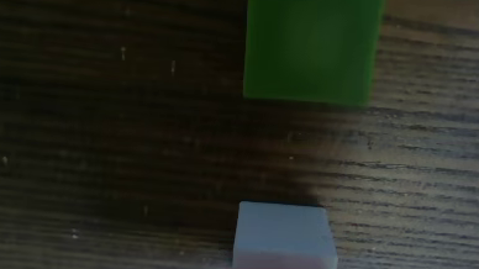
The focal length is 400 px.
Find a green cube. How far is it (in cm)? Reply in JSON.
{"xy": [315, 0], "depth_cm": 7.3}
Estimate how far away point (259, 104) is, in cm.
10.8
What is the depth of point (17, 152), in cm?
11.3
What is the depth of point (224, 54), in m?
0.103
